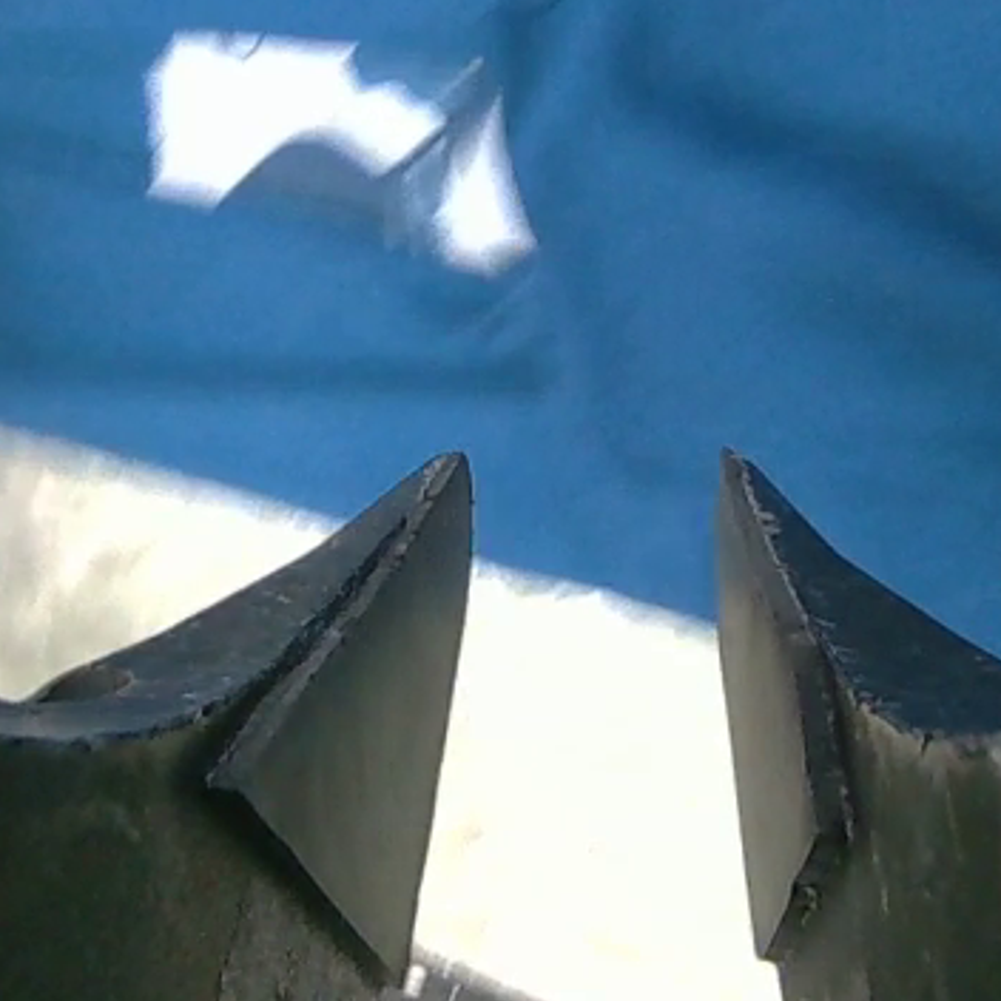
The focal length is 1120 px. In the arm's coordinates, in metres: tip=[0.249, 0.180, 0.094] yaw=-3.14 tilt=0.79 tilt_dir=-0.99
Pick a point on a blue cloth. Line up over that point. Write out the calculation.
Blue cloth: at (999, 55)
Where the gripper would land: (808, 358)
Error right in the image ≈ 0.032 m
Error up in the image ≈ 0.057 m
Image right, in the arm's axes = (cos(yaw), sin(yaw)) = (cos(-3.14), sin(-3.14)) = (-1.000, -0.002)
Image up, in the arm's axes = (-sin(yaw), cos(yaw)) = (0.002, -1.000)
Move = error right × image right + error up × image up = 0.032 × (-1.000, -0.002) + 0.057 × (0.002, -1.000) = (-0.032, -0.057) m
Goal = tip + move = (0.249, 0.180) + (-0.032, -0.057) = (0.217, 0.123) m
Length of the move = √((-0.032)² + (-0.057)²) = 0.065 m
Already lined up (within 0.02 m)? 0.065 ≥ 0.02, so no
